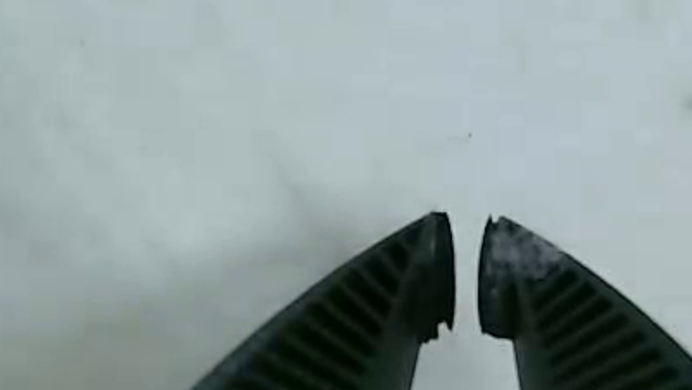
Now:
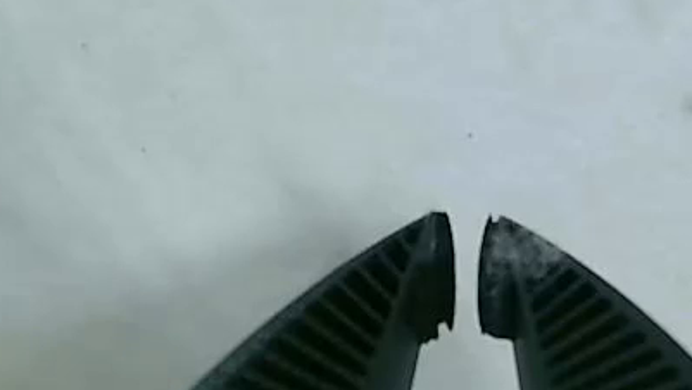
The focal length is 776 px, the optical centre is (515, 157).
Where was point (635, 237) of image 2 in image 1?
[634, 237]
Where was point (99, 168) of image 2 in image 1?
[99, 169]
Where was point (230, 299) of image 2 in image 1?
[229, 299]
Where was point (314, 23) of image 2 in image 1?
[313, 24]
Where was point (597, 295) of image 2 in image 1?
on the gripper
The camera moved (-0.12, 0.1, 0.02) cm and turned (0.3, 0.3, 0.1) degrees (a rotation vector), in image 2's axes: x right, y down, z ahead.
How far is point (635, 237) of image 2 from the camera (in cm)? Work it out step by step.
In image 1: (634, 237)
Lens distortion: small
Corrected for the turn = (634, 237) rotated by (-0.3, -0.3, -0.1) degrees = (630, 241)
Shift in x = 630 - 635 = -5 px, too small to triangulate
Depth by eye ~ 17.2 cm
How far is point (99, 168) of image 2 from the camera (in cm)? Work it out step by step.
In image 1: (99, 169)
Lens distortion: small
Corrected for the turn = (99, 169) rotated by (-0.3, -0.3, -0.1) degrees = (94, 174)
Shift in y = 174 - 168 = 6 px, too small to triangulate
Depth by eye ~ 13.6 cm
